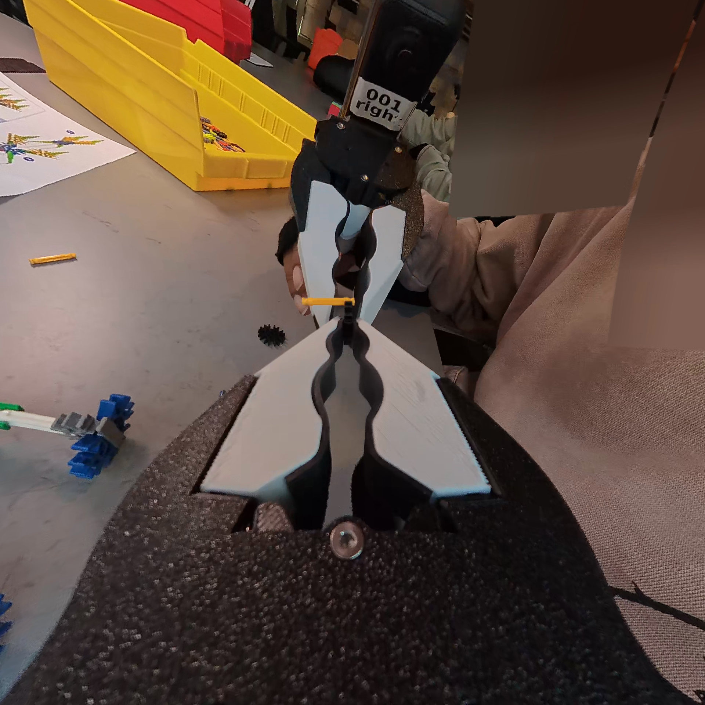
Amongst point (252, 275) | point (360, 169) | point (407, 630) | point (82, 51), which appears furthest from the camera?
point (82, 51)

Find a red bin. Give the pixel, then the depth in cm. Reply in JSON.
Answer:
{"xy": [198, 22], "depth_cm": 48.4}

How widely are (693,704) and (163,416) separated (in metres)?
0.27

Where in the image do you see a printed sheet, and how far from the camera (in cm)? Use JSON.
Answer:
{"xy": [42, 152], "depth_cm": 28.5}

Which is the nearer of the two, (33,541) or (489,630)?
(489,630)

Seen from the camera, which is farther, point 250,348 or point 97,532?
point 250,348

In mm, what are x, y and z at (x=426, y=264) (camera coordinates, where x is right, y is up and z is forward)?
(85, 101, 340)

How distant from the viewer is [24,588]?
0.369ft

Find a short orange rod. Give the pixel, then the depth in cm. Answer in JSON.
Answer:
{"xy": [328, 301], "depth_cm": 16.2}

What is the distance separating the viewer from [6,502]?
0.411 ft

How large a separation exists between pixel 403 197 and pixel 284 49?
4113 millimetres

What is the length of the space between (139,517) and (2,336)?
0.19 m

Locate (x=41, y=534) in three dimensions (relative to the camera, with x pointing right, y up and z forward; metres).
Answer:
(-0.130, -0.076, 0.123)

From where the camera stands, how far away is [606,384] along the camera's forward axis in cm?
18.7

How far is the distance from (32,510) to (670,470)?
0.29 m

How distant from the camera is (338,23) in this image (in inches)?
146.52

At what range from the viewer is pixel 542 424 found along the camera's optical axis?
0.20m

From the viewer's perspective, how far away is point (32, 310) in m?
0.18

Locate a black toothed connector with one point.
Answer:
(348, 318)

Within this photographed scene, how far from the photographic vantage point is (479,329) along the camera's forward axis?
41.0 cm

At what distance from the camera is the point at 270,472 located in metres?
0.07
